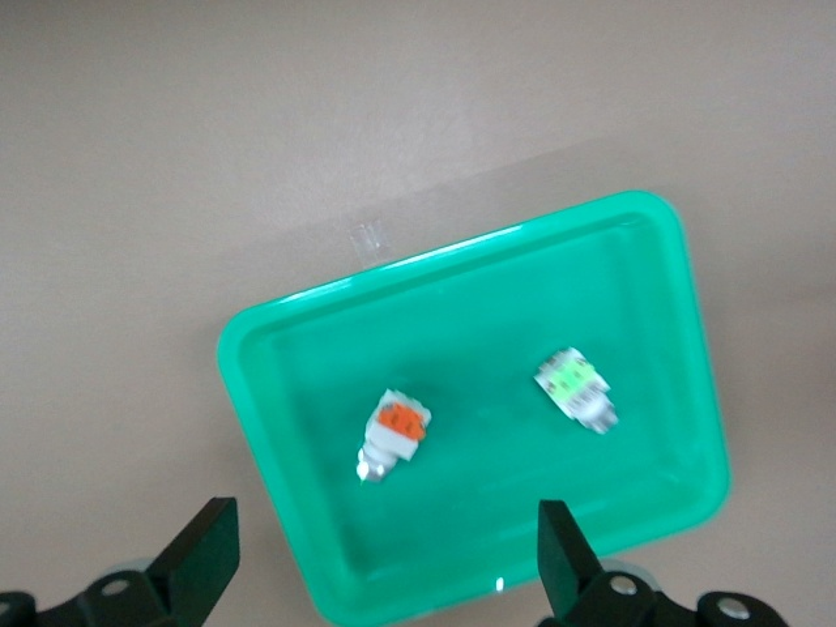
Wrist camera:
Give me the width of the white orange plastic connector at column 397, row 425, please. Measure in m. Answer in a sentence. It measures about 0.037 meters.
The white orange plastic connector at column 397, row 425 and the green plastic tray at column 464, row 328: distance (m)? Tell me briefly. Somewhere around 0.086 meters.
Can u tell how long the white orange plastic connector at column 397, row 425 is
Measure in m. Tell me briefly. Maybe 0.065 meters.
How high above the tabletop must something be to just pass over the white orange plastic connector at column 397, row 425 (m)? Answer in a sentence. Its top is 0.031 meters up.
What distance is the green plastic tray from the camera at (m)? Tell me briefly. Maybe 0.377 meters.
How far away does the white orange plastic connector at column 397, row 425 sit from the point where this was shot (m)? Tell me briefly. Somewhere near 0.357 meters.
